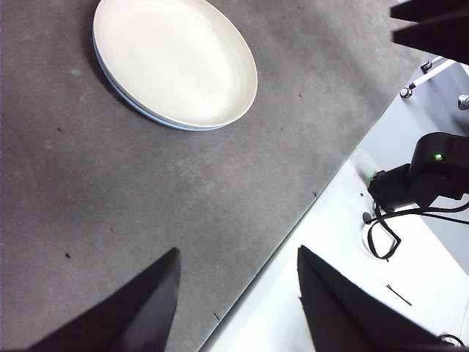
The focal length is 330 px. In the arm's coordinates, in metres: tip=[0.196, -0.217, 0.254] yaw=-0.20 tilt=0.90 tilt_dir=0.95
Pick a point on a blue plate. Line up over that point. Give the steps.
Blue plate: at (145, 114)
Where the gripper would land: (127, 303)
Error right in the picture ≈ -0.013 m (as if seen from straight overhead; perspective puts the point's pixel right of the landing spot)
Error up in the picture ≈ 0.193 m
Picture right, in the arm's axes = (cos(yaw), sin(yaw)) = (cos(-0.20), sin(-0.20)) = (0.980, -0.199)
Picture up, in the arm's axes = (-sin(yaw), cos(yaw)) = (0.199, 0.980)
Move = error right × picture right + error up × picture up = -0.013 × (0.980, -0.199) + 0.193 × (0.199, 0.980) = (0.026, 0.192) m
Goal = tip + move = (0.196, -0.217) + (0.026, 0.192) = (0.222, -0.025) m
Length of the move = √(0.026² + 0.192²) = 0.194 m
Lined up before moving (within 0.02 m)? 0.194 ≥ 0.02, so no
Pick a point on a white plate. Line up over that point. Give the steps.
White plate: at (176, 59)
Where the gripper would land: (127, 303)
Error right in the picture ≈ 0.017 m
Error up in the picture ≈ 0.289 m
Picture right, in the arm's axes = (cos(yaw), sin(yaw)) = (cos(-0.20), sin(-0.20)) = (0.980, -0.199)
Picture up, in the arm's axes = (-sin(yaw), cos(yaw)) = (0.199, 0.980)
Move = error right × picture right + error up × picture up = 0.017 × (0.980, -0.199) + 0.289 × (0.199, 0.980) = (0.074, 0.280) m
Goal = tip + move = (0.196, -0.217) + (0.074, 0.280) = (0.270, 0.063) m
Length of the move = √(0.074² + 0.280²) = 0.290 m
Lined up before moving (within 0.02 m)? 0.290 ≥ 0.02, so no
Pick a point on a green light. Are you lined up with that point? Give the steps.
Green light: at (438, 157)
Where the gripper would land: (127, 303)
Error right in the picture ≈ 0.359 m
Error up in the picture ≈ 0.188 m
Picture right, in the arm's axes = (cos(yaw), sin(yaw)) = (cos(-0.20), sin(-0.20)) = (0.980, -0.199)
Picture up, in the arm's axes = (-sin(yaw), cos(yaw)) = (0.199, 0.980)
Move = error right × picture right + error up × picture up = 0.359 × (0.980, -0.199) + 0.188 × (0.199, 0.980) = (0.389, 0.113) m
Goal = tip + move = (0.196, -0.217) + (0.389, 0.113) = (0.585, -0.104) m
Length of the move = √(0.389² + 0.113²) = 0.405 m
Lined up (within 0.02 m)? 0.405 ≥ 0.02, so no
